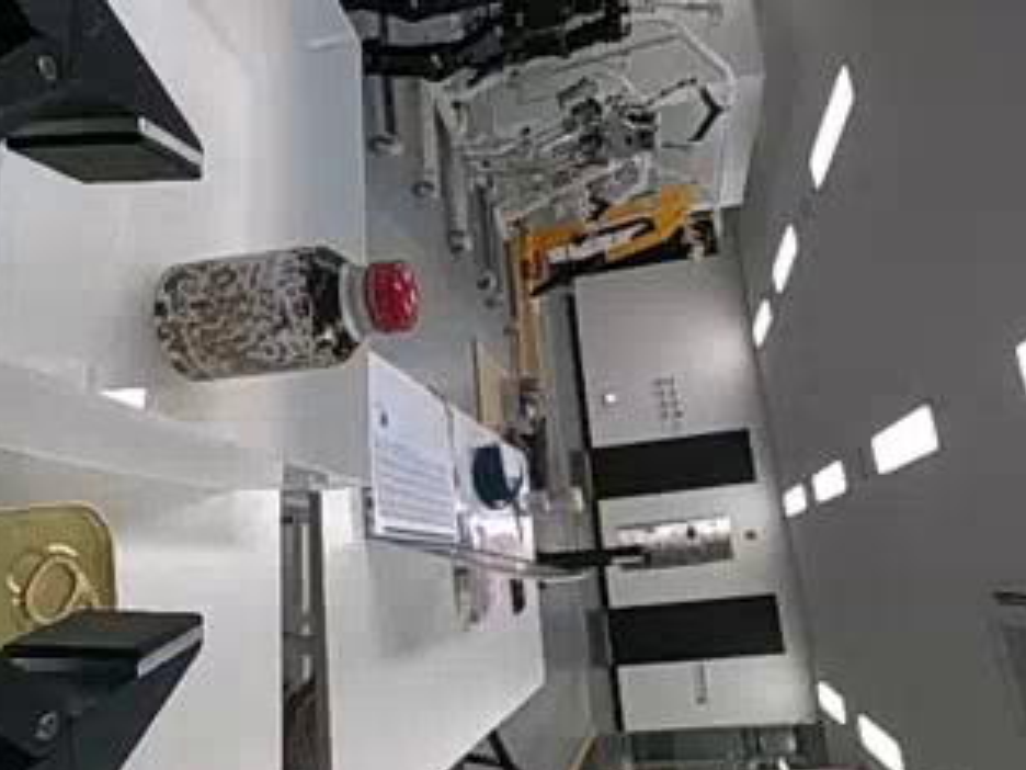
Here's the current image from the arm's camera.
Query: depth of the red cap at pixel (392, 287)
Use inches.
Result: Estimated at 14.2 inches.
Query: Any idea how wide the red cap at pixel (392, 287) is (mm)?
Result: Somewhere near 27 millimeters.
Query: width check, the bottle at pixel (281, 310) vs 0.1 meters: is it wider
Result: no
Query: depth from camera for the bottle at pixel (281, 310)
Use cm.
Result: Around 35.1 centimeters.
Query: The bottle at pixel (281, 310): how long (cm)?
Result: I'd guess 13.3 centimeters.
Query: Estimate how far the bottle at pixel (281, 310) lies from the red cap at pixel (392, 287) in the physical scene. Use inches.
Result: Roughly 2.2 inches in a straight line.
